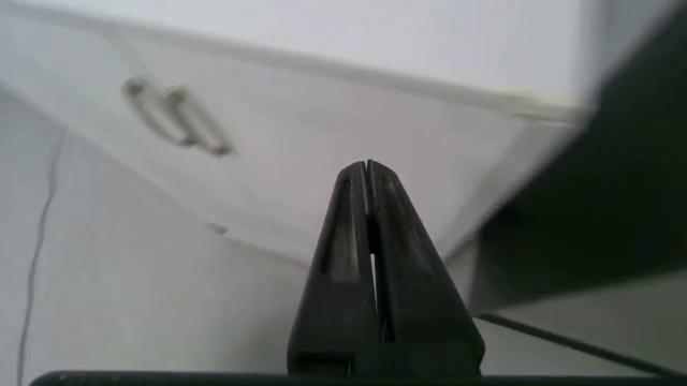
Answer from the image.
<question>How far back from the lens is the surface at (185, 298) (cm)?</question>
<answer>104.0 centimetres</answer>
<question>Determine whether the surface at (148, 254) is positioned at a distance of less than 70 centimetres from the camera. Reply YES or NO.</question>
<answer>NO</answer>
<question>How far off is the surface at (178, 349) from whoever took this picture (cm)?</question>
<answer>100.3 centimetres</answer>
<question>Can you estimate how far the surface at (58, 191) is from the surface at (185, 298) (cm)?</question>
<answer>64.1 centimetres</answer>
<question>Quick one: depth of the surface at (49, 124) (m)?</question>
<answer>1.331 metres</answer>
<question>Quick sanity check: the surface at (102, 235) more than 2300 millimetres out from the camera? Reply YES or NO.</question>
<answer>NO</answer>
